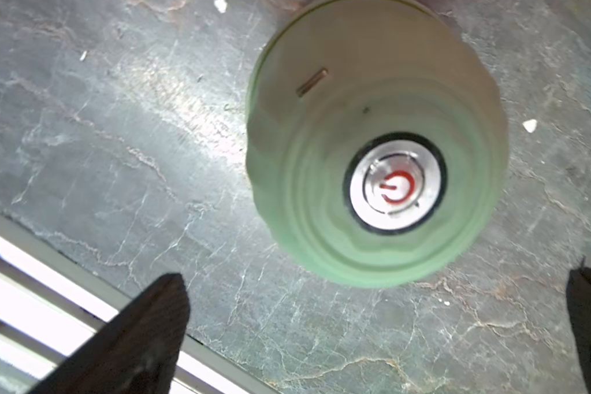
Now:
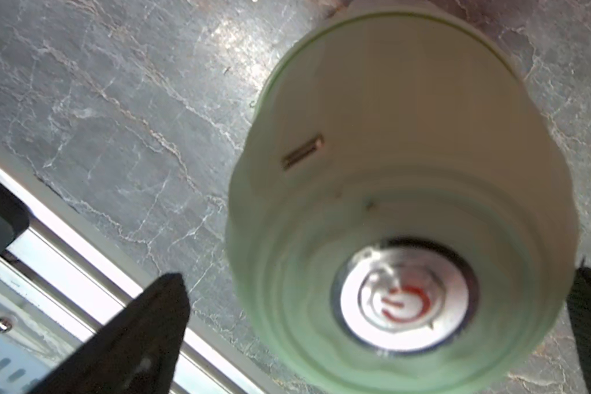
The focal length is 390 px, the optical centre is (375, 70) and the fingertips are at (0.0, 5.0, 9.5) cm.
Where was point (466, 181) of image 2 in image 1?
[429, 84]
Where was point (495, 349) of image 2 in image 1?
[464, 213]
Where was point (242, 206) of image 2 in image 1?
[268, 132]
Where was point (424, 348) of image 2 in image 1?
[414, 223]
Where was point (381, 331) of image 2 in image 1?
[382, 214]
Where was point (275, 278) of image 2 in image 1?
[300, 186]
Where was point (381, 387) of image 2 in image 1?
[386, 264]
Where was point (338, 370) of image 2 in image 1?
[353, 255]
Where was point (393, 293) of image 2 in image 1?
[387, 179]
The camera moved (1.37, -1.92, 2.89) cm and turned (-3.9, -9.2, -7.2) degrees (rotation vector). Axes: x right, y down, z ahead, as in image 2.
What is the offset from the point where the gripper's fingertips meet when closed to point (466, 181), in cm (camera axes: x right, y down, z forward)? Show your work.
Match in image 1: (429, 84)
Lens distortion: small
Corrected for the turn = (429, 84) rotated by (3.9, 9.2, 7.2) degrees = (494, 68)
Shift in y = 68 - 181 = -113 px
Pixels from centre = 68 - 70 = -2 px
Depth = (focal length * move down - pixels from centre * move ahead) / shift = (390 * (-1.92) - (-2) * 2.89) / (-113) = (-748.8 - (-5.78)) / (-113) = -743.02 / (-113) = 6.6 cm
Right of the camera = (x - centre x) * depth / focal length = (466 - 375) * 6.6 / 390 = 1.5 cm
Down from the camera = (y - centre y) * depth / focal length = (181 - 70) * 6.6 / 390 = 1.9 cm
Offset = (right, down, depth) - fingertips = (1.5, 1.9, 6.6) - (0.0, 5.0, 9.5) = (1.5, -3.1, -2.9) cm
Would the fingertips close on that exact spot? no
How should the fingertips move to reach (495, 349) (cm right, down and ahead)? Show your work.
Match in image 1: (464, 213)
Lens distortion: small
Corrected for the turn = (464, 213) rotated by (3.9, 9.2, 7.2) degrees = (512, 204)
Shift in y = 204 - 349 = -145 px
Pixels from centre = 204 - 70 = 134 px
Depth = (focal length * move down - pixels from centre * move ahead) / shift = (390 * (-1.92) - 134 * 2.89) / (-145) = (-748.8 - 387.26) / (-145) = -1136.06 / (-145) = 7.8 cm
Right of the camera ~ 2.4 cm
Down from the camera ~ 5.3 cm
Offset = (right, down, depth) - fingertips = (2.4, 5.3, 7.8) - (0.0, 5.0, 9.5) = (2.4, 0.3, -1.7) cm
Would the fingertips close on that exact spot? maybe
